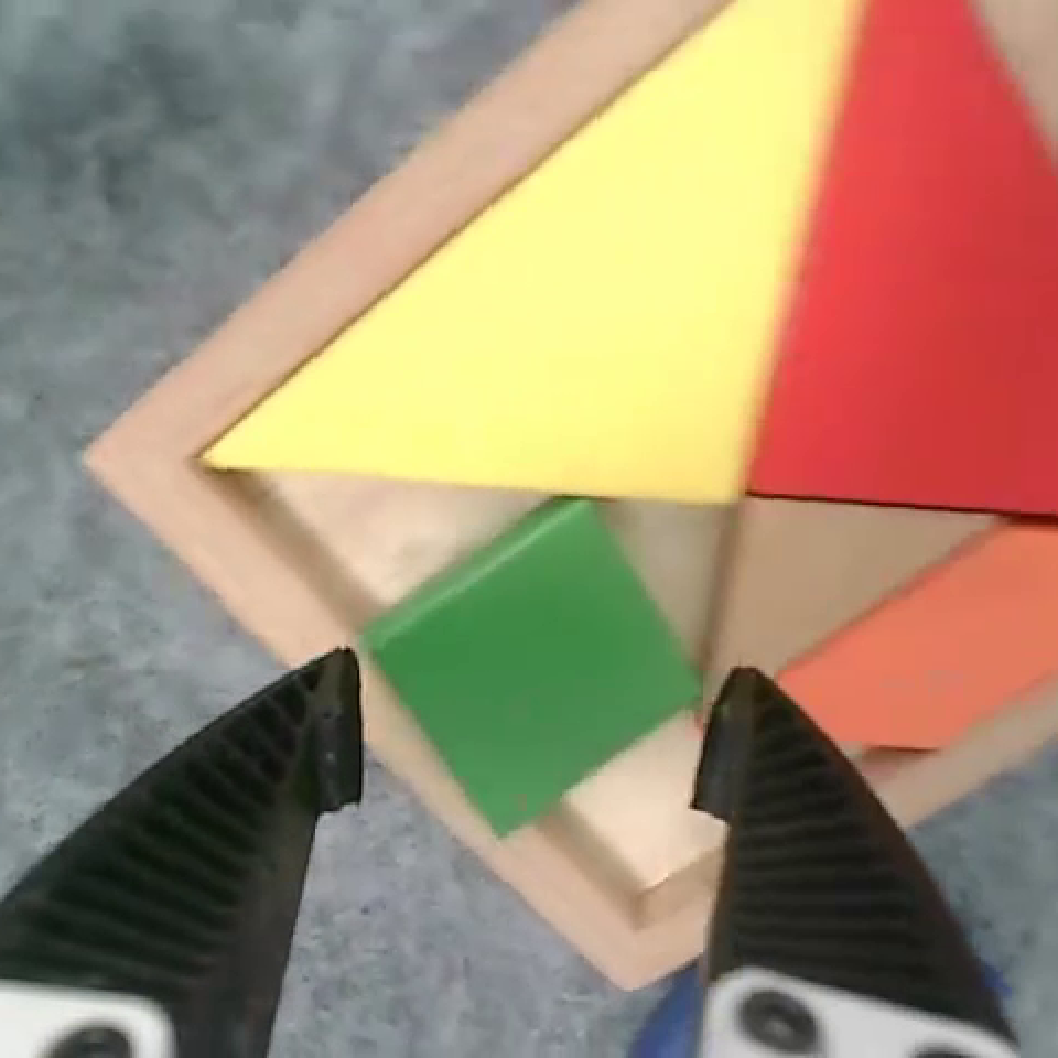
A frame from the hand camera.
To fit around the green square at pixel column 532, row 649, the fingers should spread 3.7 cm.
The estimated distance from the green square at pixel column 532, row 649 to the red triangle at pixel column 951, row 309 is 6.7 cm.
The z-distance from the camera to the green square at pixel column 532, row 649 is 13.8 cm.
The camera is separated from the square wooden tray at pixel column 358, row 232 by 11.9 cm.
